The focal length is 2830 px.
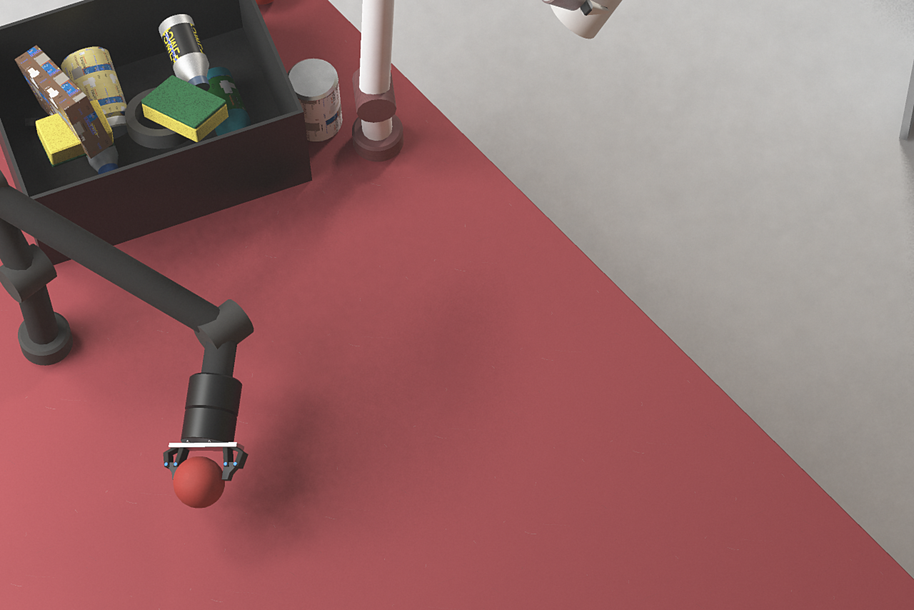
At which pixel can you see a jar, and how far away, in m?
[98,83], 4.001 m

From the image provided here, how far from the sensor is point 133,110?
3.991m

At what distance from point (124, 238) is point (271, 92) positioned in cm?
31.9

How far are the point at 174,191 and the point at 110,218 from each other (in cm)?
9.7

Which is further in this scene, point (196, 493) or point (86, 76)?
point (86, 76)

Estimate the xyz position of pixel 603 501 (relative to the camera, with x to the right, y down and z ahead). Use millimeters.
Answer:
(195, 262, 3780)

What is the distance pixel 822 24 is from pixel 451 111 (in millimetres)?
673

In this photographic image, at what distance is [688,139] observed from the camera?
4837mm

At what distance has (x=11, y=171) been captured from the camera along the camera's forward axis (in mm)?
4041

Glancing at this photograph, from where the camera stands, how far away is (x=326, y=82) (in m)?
4.014

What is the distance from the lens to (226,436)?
3.706 meters

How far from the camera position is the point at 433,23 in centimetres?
498.0

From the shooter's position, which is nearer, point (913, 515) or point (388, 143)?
point (388, 143)

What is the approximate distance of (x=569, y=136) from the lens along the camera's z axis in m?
4.847

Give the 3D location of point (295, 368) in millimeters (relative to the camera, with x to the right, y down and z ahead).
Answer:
(-223, 87, 3899)

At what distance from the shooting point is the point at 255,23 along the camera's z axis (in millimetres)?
4051

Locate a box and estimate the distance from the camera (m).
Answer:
[63,100], 3.886 m

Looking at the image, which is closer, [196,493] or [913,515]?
[196,493]

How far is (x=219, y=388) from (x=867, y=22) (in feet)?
5.656
